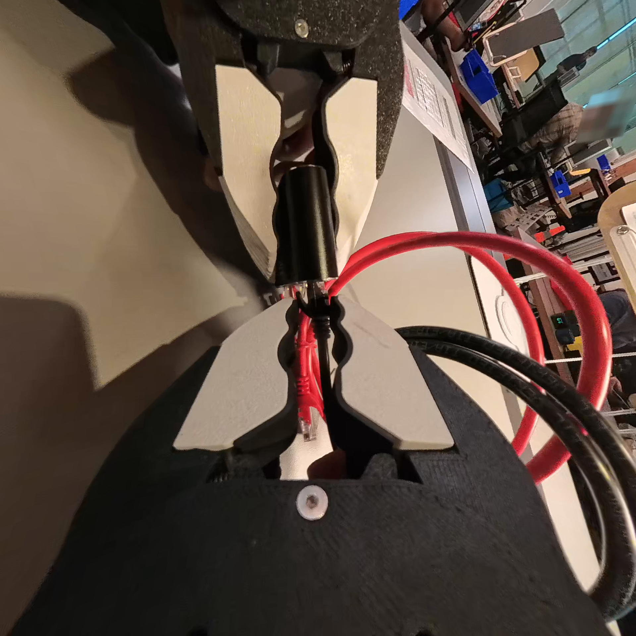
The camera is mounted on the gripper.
Given 73 inches, is the spot at [612, 19] nearer the camera than that? True or false?
false
Let me know whether the loose red plug at [306, 423] is farther from the camera than 3 inches. True or false?
true
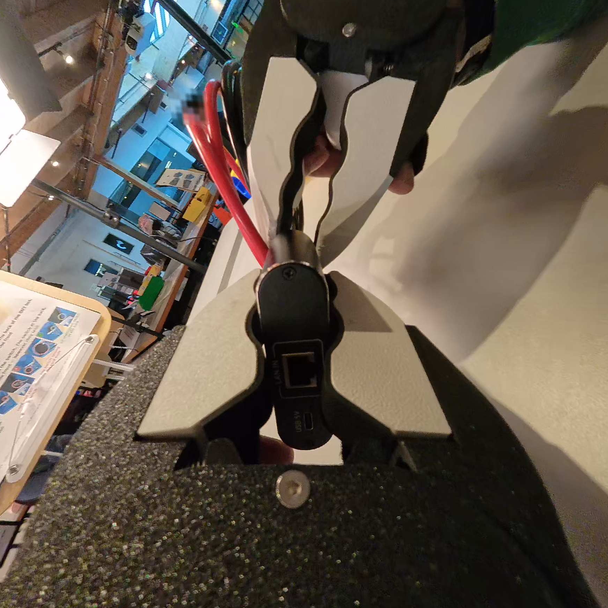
Given 3 inches, is the spot at [354, 499] nearer the camera than that? True or false?
true
Let me know whether the black switch at [296, 343] is farther from the camera than 6 inches. True or false?
false
